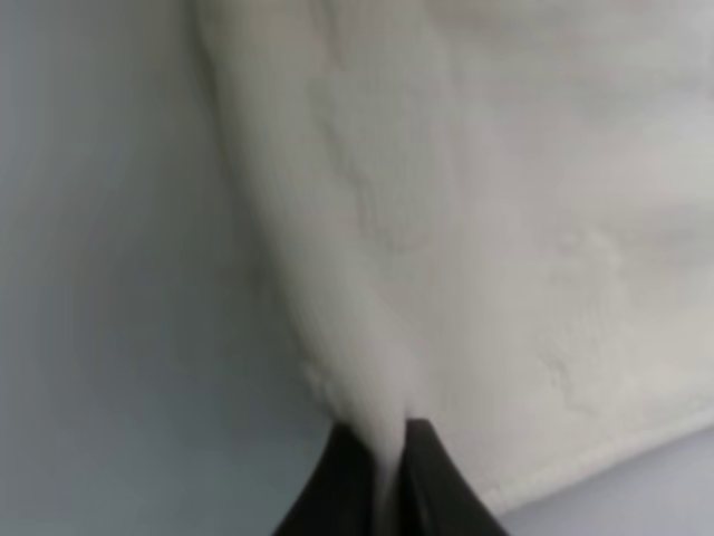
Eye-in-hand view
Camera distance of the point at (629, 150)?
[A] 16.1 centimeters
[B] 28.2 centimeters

A

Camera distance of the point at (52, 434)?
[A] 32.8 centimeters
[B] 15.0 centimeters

B

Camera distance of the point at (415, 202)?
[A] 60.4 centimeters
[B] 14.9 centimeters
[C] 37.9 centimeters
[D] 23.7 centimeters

B

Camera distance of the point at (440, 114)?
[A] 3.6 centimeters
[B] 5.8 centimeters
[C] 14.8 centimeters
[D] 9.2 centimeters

C

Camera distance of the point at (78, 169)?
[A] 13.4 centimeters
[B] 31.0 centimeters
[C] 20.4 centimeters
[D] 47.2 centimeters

A

